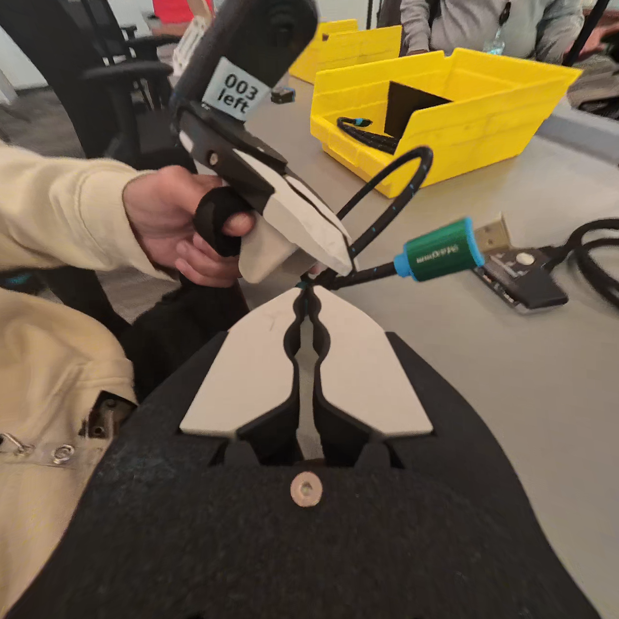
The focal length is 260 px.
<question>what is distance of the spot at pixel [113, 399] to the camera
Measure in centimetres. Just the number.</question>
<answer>19.3</answer>
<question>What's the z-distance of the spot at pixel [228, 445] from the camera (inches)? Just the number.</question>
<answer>2.4</answer>
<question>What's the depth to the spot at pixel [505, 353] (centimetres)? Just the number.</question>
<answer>21.1</answer>
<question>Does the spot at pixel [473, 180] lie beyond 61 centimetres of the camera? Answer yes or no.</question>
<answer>No</answer>
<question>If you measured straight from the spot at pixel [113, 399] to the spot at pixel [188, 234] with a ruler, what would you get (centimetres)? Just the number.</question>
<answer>13.5</answer>
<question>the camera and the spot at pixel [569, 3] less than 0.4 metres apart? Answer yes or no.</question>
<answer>No</answer>
